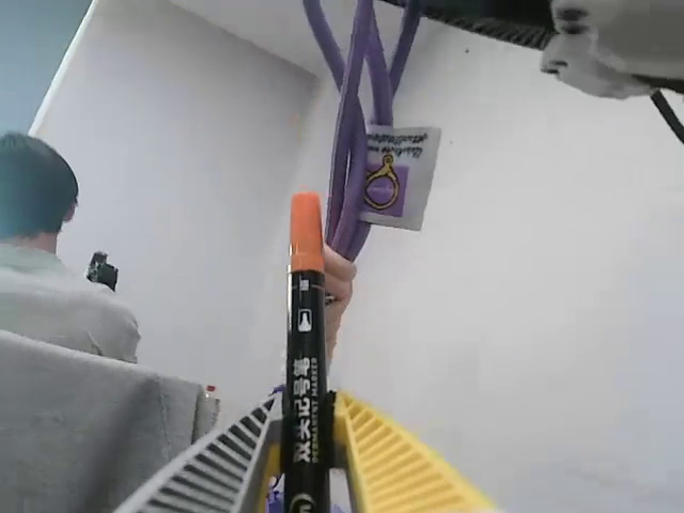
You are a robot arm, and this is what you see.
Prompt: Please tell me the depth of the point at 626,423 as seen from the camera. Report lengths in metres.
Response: Approximately 0.888 metres

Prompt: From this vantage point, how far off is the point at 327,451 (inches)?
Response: Approximately 4.7 inches

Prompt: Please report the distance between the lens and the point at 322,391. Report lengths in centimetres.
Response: Approximately 12.7 centimetres

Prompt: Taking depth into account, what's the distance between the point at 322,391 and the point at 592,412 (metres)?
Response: Approximately 1.014 metres

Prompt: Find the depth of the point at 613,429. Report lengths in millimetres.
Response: Approximately 905 millimetres

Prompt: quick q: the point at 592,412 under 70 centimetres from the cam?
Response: No

